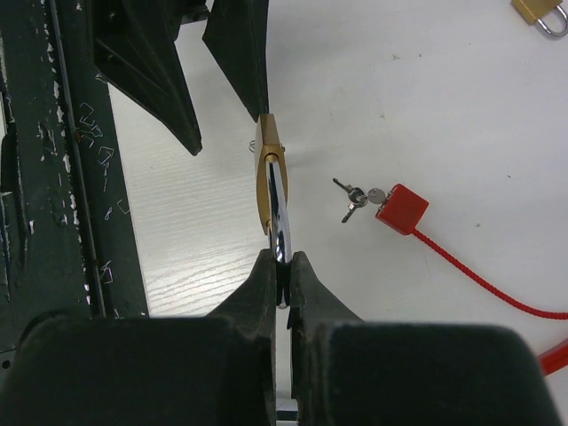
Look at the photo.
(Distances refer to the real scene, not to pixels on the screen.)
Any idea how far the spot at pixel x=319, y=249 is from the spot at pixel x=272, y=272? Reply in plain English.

About 18.4cm.

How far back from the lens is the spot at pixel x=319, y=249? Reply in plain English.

The spot at pixel x=319, y=249 sits about 29.8cm away.

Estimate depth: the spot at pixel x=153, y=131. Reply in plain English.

30.8cm from the camera.

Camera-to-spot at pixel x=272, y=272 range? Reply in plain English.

That's 11.7cm.

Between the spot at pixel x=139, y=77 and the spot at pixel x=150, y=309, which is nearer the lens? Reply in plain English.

The spot at pixel x=139, y=77 is in front.

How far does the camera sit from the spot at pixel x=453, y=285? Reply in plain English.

Maybe 29.7cm.

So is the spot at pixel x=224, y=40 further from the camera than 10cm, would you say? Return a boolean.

true

